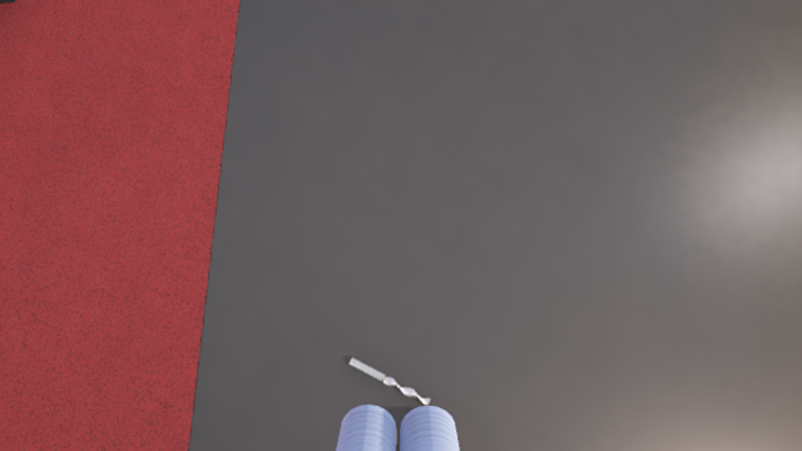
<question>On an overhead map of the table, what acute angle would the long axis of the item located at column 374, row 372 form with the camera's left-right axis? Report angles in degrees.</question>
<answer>27</answer>
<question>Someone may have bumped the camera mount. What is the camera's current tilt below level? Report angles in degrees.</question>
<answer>66</answer>
